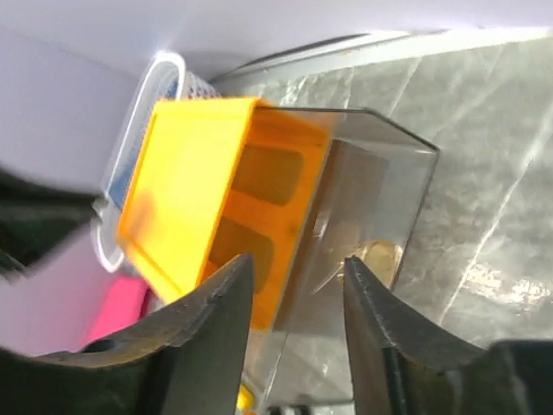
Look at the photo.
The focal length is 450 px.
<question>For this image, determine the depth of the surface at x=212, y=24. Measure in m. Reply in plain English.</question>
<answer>In camera coordinates, the surface at x=212, y=24 has a depth of 0.589 meters.</answer>
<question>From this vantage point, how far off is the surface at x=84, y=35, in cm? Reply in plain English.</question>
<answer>In this image, the depth of the surface at x=84, y=35 is roughly 77.7 centimeters.</answer>
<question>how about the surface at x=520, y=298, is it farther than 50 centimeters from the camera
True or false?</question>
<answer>False.</answer>
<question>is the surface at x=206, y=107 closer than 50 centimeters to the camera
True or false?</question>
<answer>True.</answer>
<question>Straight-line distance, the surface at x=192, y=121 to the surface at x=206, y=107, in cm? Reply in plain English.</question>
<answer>Straight-line distance, the surface at x=192, y=121 to the surface at x=206, y=107: 3.0 centimeters.</answer>
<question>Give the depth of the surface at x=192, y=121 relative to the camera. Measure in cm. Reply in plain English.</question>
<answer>Seen from the camera, the surface at x=192, y=121 lies at a depth of 39.5 centimeters.</answer>
